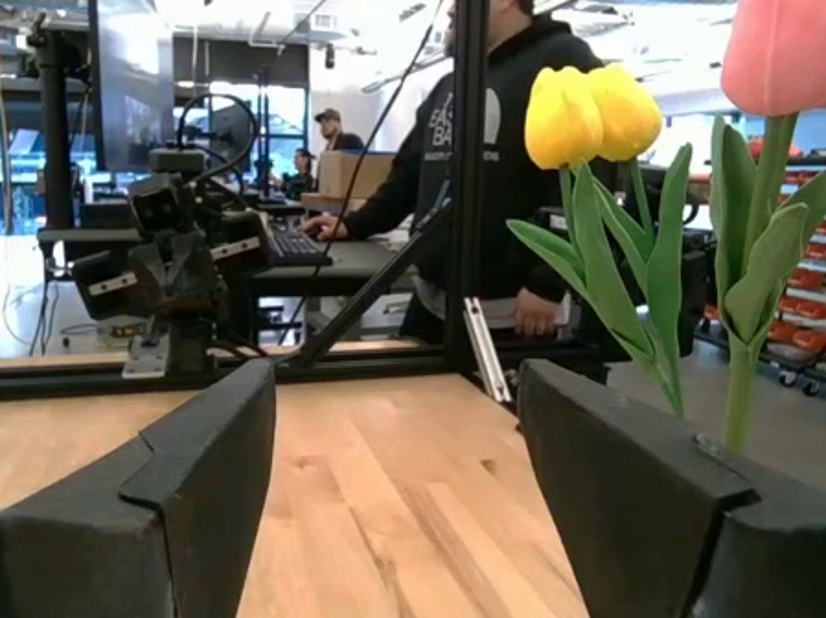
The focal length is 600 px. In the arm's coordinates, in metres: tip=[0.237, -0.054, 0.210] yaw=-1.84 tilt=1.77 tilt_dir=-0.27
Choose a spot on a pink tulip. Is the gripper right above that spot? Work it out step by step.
Pink tulip: at (825, 4)
Spot straight below the gripper: below the image
Offset right in the image ≈ 0.116 m
Offset up in the image ≈ 0.059 m
Image right, in the arm's axes = (cos(yaw), sin(yaw)) = (cos(-1.84), sin(-1.84)) = (-0.266, -0.964)
Image up, in the arm's axes = (-sin(yaw), cos(yaw)) = (0.964, -0.266)
Move = offset right × image right + offset up × image up = 0.116 × (-0.266, -0.964) + 0.059 × (0.964, -0.266) = (0.026, -0.128) m
New position = tip + move = (0.237, -0.054) + (0.026, -0.128) = (0.263, -0.182) m
Length of the move = √(0.026² + (-0.128)²) = 0.131 m
Lined up (within 0.02 m)? 0.131 ≥ 0.02, so no
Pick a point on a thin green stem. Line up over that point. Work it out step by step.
Thin green stem: at (631, 164)
Spot straight below the gripper: below the image
Offset right in the image ≈ 0.127 m
Offset up in the image ≈ 0.186 m
Image right, in the arm's axes = (cos(yaw), sin(yaw)) = (cos(-1.84), sin(-1.84)) = (-0.266, -0.964)
Image up, in the arm's axes = (-sin(yaw), cos(yaw)) = (0.964, -0.266)
Move = offset right × image right + offset up × image up = 0.127 × (-0.266, -0.964) + 0.186 × (0.964, -0.266) = (0.146, -0.172) m
New position = tip + move = (0.237, -0.054) + (0.146, -0.172) = (0.383, -0.226) m
Length of the move = √(0.146² + (-0.172)²) = 0.226 m
Lined up before moving (within 0.02 m)? 0.226 ≥ 0.02, so no
